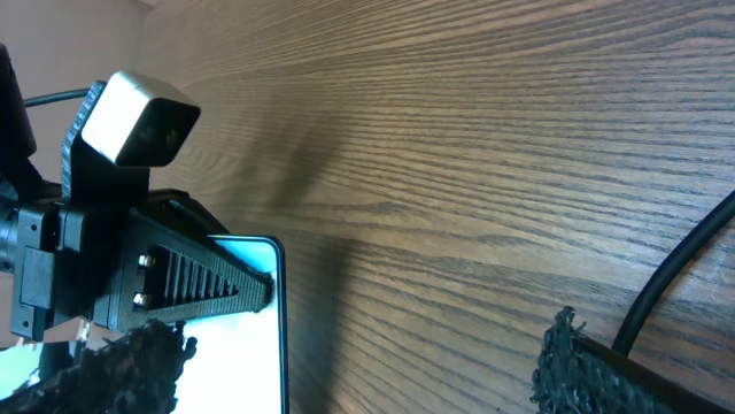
(1) I'm teleoperating. How do I nudge the gripper in its own frame to get to the phone? Use cm.
Solution: Left: 7.3 cm, down: 10.3 cm, forward: 7.5 cm.
